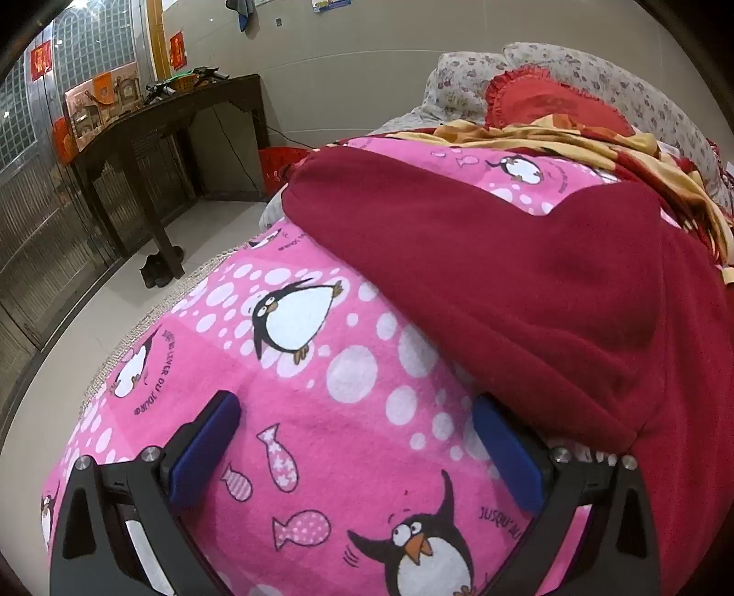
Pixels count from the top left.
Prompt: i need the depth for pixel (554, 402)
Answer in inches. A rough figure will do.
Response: ~3 inches.

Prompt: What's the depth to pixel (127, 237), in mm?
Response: ~1346 millimetres.

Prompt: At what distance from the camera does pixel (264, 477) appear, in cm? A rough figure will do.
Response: ~8 centimetres.

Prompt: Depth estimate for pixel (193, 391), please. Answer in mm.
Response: ~110 millimetres.

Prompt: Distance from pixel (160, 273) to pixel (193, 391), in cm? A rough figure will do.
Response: ~131 centimetres.

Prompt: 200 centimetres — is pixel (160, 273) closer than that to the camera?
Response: Yes.

